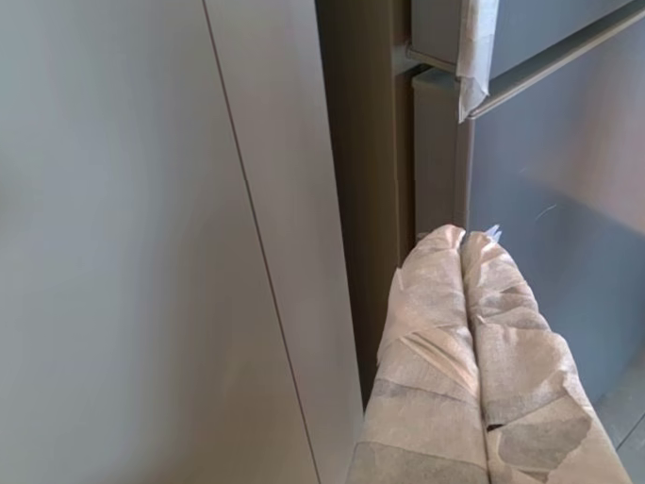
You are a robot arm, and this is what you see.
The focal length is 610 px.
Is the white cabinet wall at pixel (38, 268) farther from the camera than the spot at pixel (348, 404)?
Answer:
No.
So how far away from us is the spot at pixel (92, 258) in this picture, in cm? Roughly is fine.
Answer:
33
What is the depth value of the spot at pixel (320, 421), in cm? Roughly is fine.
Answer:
57
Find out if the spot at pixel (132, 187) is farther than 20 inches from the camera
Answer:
No.
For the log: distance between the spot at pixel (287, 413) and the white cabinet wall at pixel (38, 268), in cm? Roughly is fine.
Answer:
27
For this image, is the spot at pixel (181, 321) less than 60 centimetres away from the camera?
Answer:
Yes.
